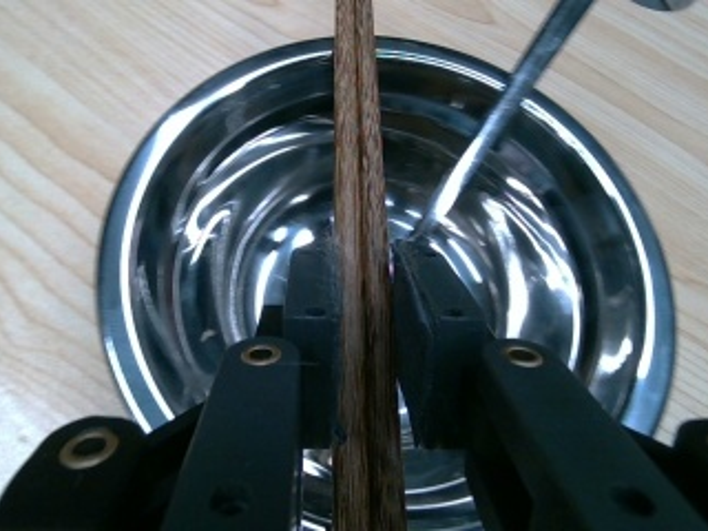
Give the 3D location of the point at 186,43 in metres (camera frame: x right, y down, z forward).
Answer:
(-0.071, -0.095, 0.200)

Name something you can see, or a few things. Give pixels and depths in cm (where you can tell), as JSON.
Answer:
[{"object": "chopsticks", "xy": [359, 133]}, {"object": "bowl", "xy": [116, 275], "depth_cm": 10.5}, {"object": "metal spoon", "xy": [503, 109], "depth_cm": 14.1}]

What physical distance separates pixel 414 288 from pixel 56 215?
0.14 metres

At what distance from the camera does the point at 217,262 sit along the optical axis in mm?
136

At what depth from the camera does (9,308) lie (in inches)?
5.77

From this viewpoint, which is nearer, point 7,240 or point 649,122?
point 7,240

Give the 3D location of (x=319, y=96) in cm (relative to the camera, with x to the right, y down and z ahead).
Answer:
(-1.0, -5.0, 14.1)

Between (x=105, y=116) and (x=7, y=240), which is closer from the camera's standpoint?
(x=7, y=240)

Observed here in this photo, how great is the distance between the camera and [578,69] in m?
0.22

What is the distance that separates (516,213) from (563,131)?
26 millimetres

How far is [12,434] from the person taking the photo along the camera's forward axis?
0.13 m

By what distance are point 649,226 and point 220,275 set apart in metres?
0.12

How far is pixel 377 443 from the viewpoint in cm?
8.6

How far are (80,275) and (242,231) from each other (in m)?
0.06

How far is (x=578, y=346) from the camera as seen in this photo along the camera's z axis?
0.437 feet

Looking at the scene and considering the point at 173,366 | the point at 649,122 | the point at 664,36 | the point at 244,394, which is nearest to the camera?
the point at 244,394

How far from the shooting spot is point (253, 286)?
14.6cm

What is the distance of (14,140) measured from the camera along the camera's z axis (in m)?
0.17
